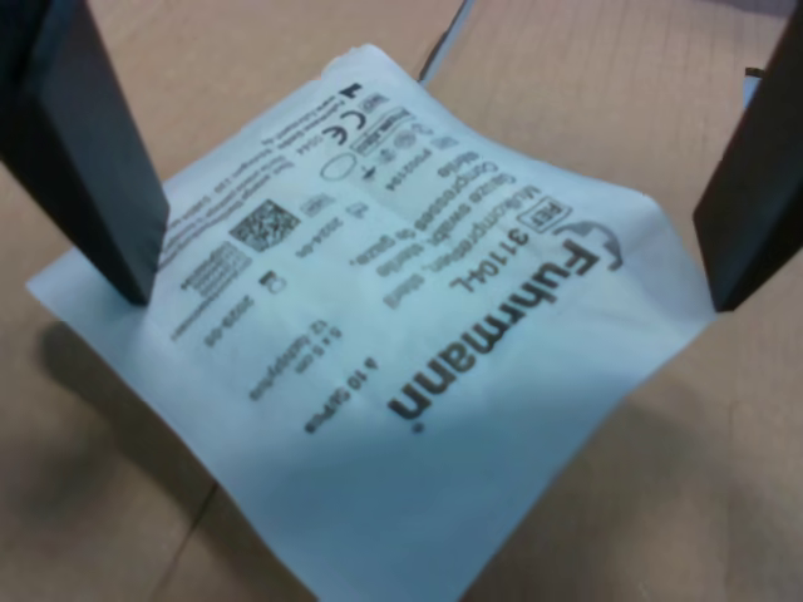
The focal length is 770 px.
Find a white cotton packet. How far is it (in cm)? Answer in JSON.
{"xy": [403, 310], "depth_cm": 10.2}
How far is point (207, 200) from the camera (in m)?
0.121
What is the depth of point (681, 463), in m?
0.125
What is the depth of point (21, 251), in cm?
14.4
